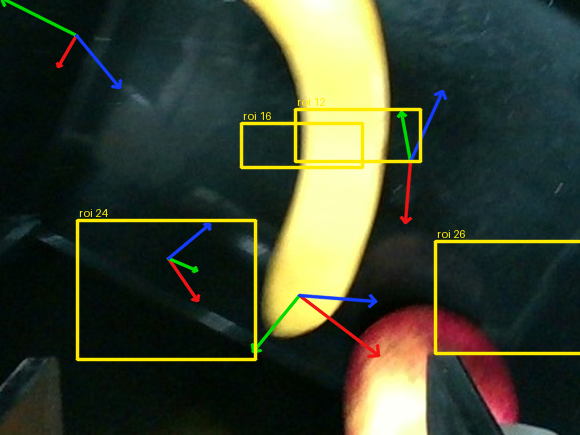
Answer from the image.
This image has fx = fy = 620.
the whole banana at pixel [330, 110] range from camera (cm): 23.0
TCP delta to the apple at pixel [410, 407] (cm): right 6.0 / down 5.6 / forward 8.2
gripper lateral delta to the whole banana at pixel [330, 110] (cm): right 2.6
